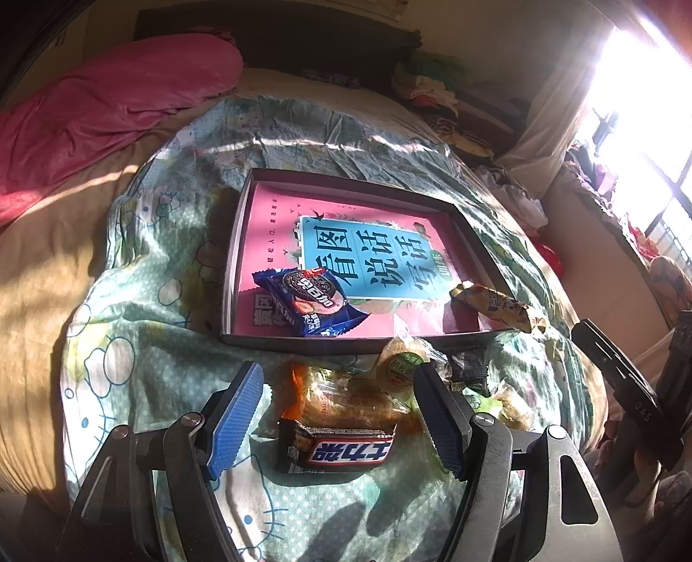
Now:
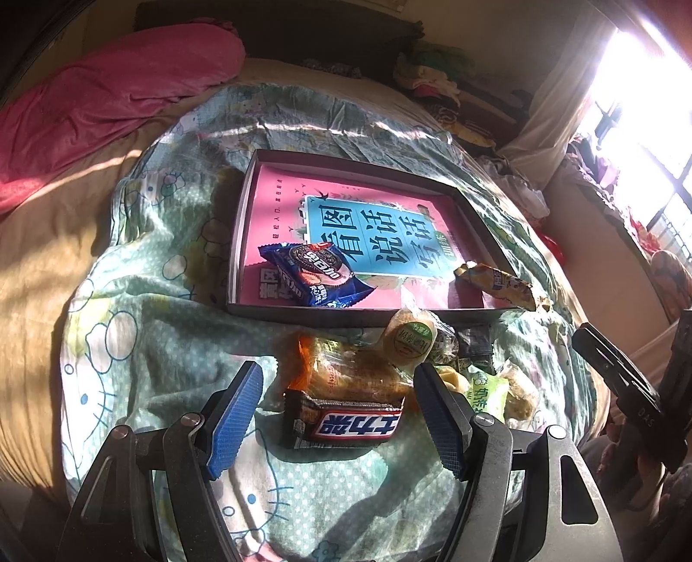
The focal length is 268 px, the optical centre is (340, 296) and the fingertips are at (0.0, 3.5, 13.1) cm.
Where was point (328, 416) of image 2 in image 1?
[320, 445]
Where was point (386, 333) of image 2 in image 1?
[379, 362]
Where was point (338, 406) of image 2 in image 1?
[330, 434]
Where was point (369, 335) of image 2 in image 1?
[363, 362]
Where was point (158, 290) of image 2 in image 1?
[154, 317]
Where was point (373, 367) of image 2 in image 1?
[366, 395]
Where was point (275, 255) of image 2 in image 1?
[269, 282]
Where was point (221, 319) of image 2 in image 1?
[216, 348]
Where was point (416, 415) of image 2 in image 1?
[408, 439]
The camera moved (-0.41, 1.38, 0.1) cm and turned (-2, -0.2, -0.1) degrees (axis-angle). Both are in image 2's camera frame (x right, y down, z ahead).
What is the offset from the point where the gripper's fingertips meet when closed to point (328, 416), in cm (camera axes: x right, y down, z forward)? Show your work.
Same point in image 1: (320, 445)
Lens distortion: too large to triangulate
Depth ≈ 14.5 cm
Right of the camera ≈ -0.7 cm
Down from the camera ≈ 7.0 cm
Offset = (right, down, depth) − fingertips = (-0.7, 7.0, 14.5) − (0.0, 3.5, 13.1) = (-0.7, 3.5, 1.4) cm
Would closing now pinch that exact spot? no
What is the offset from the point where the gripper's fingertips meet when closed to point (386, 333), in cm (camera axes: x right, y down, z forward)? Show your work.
Same point in image 1: (379, 362)
Lens distortion: too large to triangulate
Depth ≈ 17.1 cm
Right of the camera = (x − centre x) × depth ÷ focal length = (386 − 340) × 17.1 ÷ 268 = 2.9 cm
Down from the camera = (y − centre y) × depth ÷ focal length = (333 − 296) × 17.1 ÷ 268 = 2.4 cm
Offset = (right, down, depth) − fingertips = (2.9, 2.4, 17.1) − (0.0, 3.5, 13.1) = (2.9, -1.1, 4.0) cm
Would closing now pinch that exact spot? no
